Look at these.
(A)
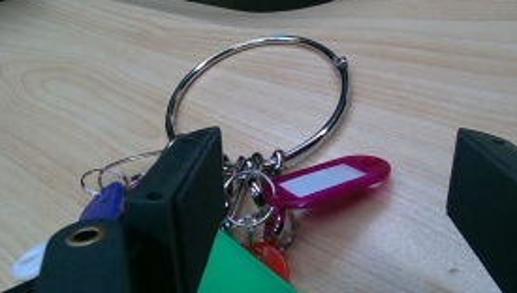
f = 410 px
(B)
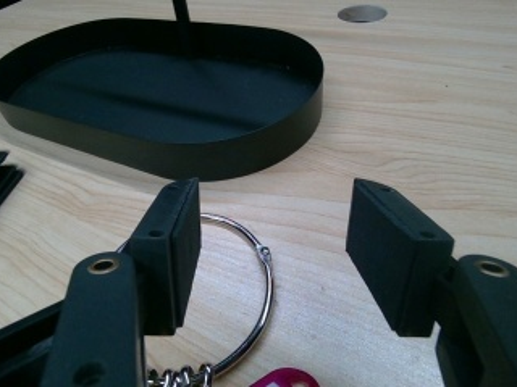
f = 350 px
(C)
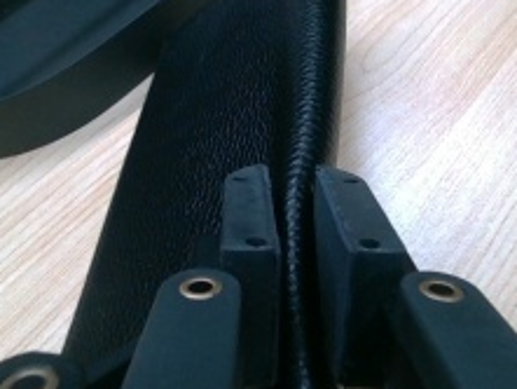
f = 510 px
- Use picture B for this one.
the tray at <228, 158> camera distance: 20 centimetres
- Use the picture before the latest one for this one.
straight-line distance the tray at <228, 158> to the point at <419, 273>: 14 centimetres
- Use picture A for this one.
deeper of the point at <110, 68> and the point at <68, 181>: The point at <110, 68>
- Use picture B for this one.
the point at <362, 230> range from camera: 10 centimetres
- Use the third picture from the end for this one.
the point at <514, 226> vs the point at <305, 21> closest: The point at <514, 226>
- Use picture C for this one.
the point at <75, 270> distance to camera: 19 centimetres
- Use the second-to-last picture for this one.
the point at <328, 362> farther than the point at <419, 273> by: 6 centimetres
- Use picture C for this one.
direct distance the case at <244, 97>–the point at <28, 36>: 20 centimetres
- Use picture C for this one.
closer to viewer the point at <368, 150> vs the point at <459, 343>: The point at <459, 343>
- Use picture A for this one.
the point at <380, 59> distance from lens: 18 centimetres
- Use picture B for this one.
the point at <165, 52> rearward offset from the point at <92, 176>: 12 centimetres
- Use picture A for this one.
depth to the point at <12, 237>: 18 centimetres
